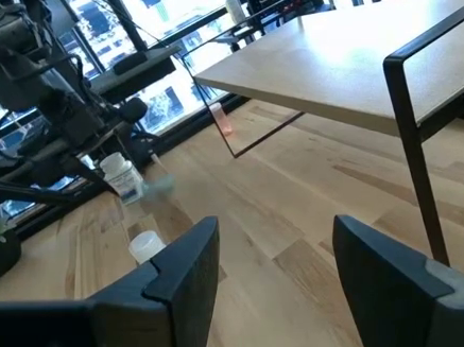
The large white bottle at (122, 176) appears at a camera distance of 21.2 inches.
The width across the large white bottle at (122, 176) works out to 1.8 inches.
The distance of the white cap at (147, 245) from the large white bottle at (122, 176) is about 8.8 inches.
